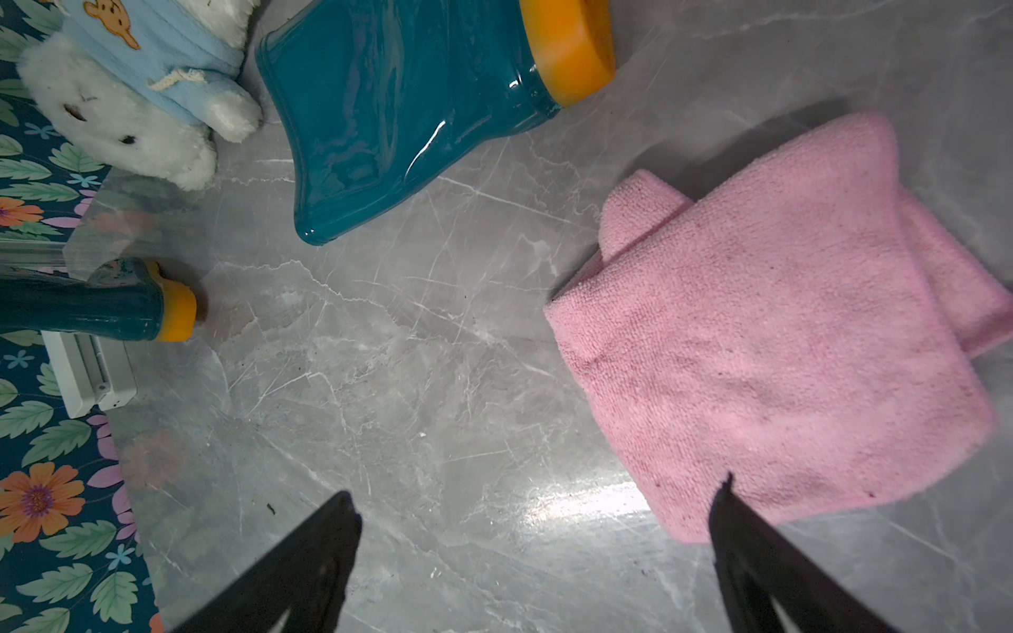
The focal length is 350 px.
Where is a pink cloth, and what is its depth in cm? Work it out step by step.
Location: (768, 317)
Opposite edges: (743, 170), (834, 511)
Size in pixels = √((834 − 743)² + (511 − 170)²) = 353 px
Real size ≈ 16.2 cm
Depth = focal length × real size ÷ size in pixels = 350 × 16.2 ÷ 353 = 16.1 cm
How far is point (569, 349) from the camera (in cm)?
21.5
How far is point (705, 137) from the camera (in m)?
0.192
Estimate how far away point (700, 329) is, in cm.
17.8
